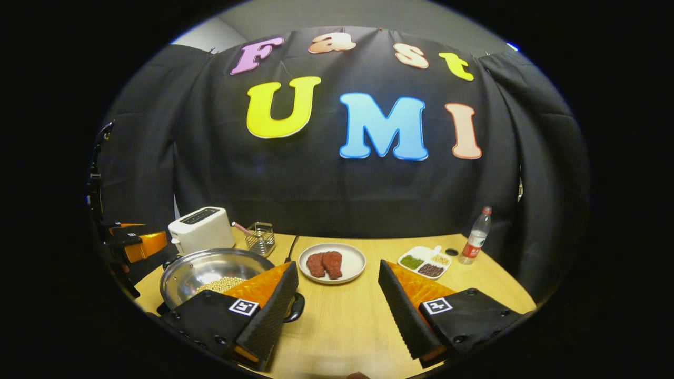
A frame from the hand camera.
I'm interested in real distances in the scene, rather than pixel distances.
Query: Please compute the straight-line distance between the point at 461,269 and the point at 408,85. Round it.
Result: 84 centimeters
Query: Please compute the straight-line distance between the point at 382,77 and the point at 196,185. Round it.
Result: 103 centimeters
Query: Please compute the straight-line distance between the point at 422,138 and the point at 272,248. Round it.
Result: 74 centimeters
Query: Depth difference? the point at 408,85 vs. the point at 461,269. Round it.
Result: 17 centimeters
